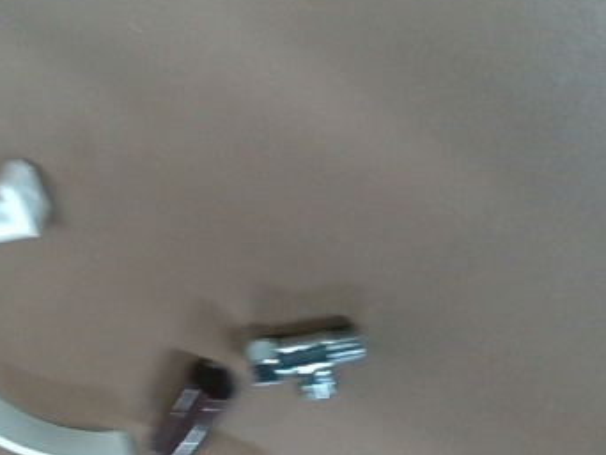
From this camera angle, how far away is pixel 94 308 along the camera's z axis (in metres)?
0.361

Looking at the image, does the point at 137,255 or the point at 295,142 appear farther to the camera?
the point at 137,255

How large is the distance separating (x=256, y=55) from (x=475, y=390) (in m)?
0.220

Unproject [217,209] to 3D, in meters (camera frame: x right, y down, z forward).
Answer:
(-0.041, -0.008, 0.333)

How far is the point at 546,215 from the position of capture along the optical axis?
33.3cm

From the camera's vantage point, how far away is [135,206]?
0.333 meters

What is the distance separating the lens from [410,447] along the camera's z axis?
0.405 meters

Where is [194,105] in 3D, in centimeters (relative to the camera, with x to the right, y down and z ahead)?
(-4.8, -5.3, 31.0)

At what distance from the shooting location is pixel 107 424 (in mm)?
400

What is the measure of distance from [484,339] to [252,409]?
0.453ft

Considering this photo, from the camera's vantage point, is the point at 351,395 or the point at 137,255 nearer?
the point at 137,255

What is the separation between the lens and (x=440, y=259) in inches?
13.55

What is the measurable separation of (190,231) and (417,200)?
111mm

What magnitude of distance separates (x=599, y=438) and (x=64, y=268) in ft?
1.059

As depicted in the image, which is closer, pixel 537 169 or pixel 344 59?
pixel 344 59

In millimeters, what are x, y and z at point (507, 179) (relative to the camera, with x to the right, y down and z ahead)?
(95, -22, 325)

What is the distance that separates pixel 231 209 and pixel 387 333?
108 mm

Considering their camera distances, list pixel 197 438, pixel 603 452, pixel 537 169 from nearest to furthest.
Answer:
pixel 537 169
pixel 197 438
pixel 603 452

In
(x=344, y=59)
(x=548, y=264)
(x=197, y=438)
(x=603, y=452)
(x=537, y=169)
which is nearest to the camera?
(x=344, y=59)

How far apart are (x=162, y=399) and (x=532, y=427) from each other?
0.219 metres

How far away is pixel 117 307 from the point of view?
1.183 feet

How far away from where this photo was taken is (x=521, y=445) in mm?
404

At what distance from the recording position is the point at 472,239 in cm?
33.9
